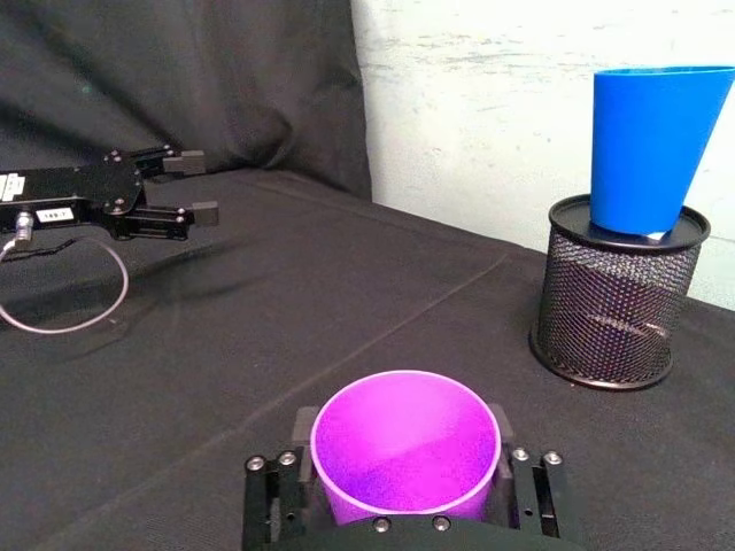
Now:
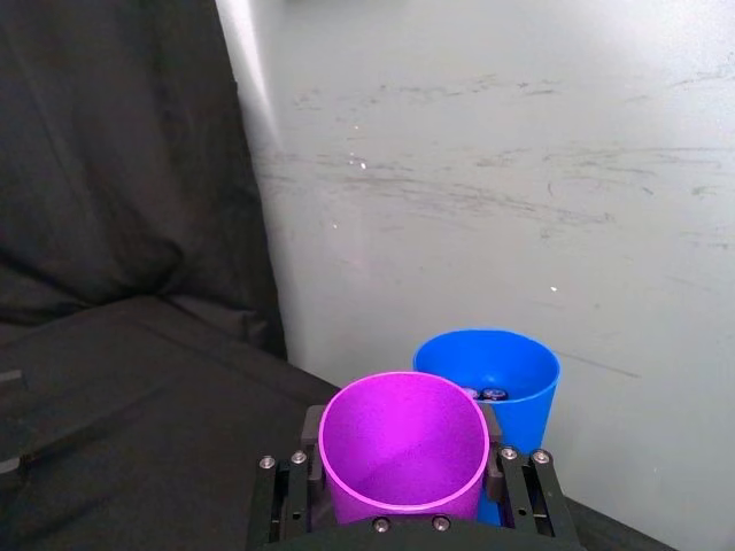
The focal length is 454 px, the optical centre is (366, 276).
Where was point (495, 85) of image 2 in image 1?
out of view
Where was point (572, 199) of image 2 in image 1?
[698, 53]
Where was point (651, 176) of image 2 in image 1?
out of view
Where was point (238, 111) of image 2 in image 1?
out of view
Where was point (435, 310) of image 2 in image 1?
[528, 190]
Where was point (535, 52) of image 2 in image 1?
out of view
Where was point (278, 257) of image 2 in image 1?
[367, 151]
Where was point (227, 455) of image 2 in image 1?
[357, 261]
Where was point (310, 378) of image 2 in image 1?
[421, 220]
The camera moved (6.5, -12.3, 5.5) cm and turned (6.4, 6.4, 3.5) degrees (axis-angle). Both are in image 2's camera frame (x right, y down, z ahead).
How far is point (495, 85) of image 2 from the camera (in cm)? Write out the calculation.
Same point in image 1: out of view, so can't triangulate
Depth by eye ≈ 53.4 cm
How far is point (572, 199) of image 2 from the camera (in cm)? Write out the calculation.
Same point in image 1: (698, 53)
Lens distortion: small
With the camera's turn undone = (698, 53) rotated by (-6.4, -6.4, -3.5) degrees = (602, 109)
Shift in y = 109 − 199 = -90 px
Pixels from centre = 109 − 276 = -167 px
Depth = (focal length × move down − pixels from centre × move ahead) / shift = (454 × (-12.3) − (-167) × 5.5) / (-90) = (-5584.2 − (-918.5)) / (-90) = -4665.7 / (-90) = 51.8 cm
